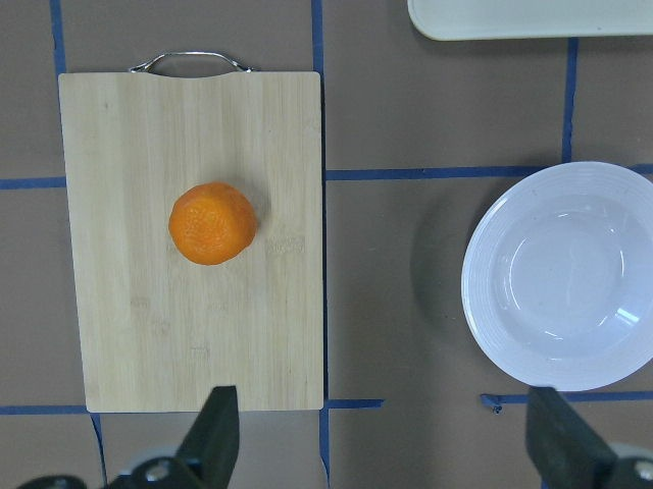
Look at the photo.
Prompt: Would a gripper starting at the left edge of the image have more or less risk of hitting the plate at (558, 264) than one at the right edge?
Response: less

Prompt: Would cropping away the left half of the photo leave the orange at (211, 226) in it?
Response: no

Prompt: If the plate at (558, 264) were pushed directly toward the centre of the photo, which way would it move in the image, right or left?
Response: left

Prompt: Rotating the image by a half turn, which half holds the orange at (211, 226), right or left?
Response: right

